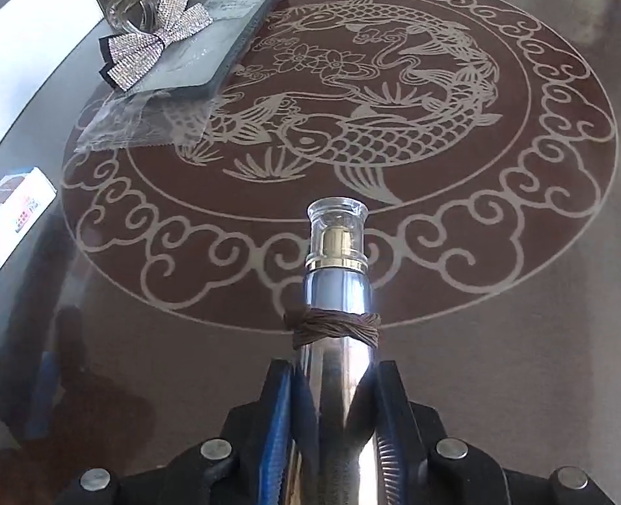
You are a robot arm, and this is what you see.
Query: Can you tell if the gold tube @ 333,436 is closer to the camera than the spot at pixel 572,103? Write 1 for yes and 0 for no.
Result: 1
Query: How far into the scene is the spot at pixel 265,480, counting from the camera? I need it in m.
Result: approx. 0.070 m
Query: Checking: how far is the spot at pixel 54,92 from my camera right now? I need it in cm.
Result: approx. 30.2 cm
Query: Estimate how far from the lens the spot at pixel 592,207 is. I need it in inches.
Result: approx. 6.0 in
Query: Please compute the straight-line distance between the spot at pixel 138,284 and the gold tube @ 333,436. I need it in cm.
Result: approx. 11.9 cm
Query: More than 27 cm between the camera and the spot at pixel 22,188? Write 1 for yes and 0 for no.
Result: 0
